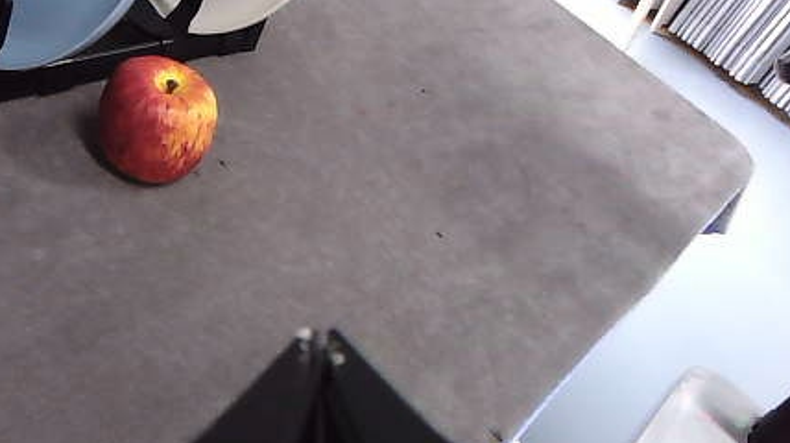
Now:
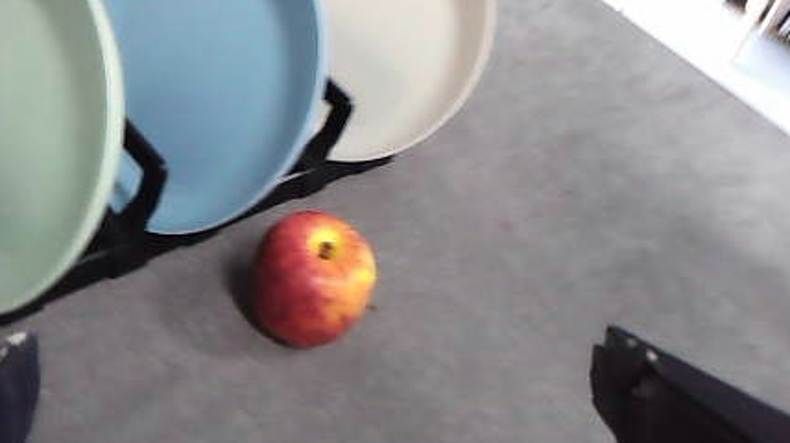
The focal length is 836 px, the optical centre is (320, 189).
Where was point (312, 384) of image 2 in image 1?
[155, 215]
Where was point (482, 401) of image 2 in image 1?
[321, 243]
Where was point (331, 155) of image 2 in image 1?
[192, 28]
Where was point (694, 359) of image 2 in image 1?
[526, 228]
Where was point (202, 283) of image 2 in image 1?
[53, 127]
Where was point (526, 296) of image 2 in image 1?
[374, 166]
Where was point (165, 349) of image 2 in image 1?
[9, 175]
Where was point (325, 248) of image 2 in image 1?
[170, 84]
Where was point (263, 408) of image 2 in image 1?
[103, 229]
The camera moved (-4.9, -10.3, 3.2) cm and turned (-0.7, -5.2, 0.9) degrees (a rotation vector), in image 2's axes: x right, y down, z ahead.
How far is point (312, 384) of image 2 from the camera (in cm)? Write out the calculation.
Match in image 1: (155, 215)
Lens distortion: small
With the camera's turn undone = (155, 215) rotated by (0.7, 5.2, -0.9) degrees = (233, 206)
Parallax in y = 206 - 384 = -178 px
Pixels from centre = 206 - 189 = 17 px
Depth = (focal length · move down - pixels from centre · move ahead) / parallax = (836 · (-10.3) - 17 · 3.2) / (-178) = (-8610.8 - 54.4) / (-178) = -8665.2 / (-178) = 48.7 cm
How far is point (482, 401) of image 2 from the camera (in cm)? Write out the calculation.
Match in image 1: (321, 243)
Lens distortion: small
With the camera's turn undone = (321, 243) rotated by (0.7, 5.2, -0.9) degrees = (398, 232)
Parallax in y = 232 - 401 = -169 px
Pixels from centre = 232 - 189 = 43 px
Depth = (focal length · move down - pixels from centre · move ahead) / parallax = (836 · (-10.3) - 43 · 3.2) / (-169) = (-8610.8 - 137.6) / (-169) = -8748.4 / (-169) = 51.8 cm
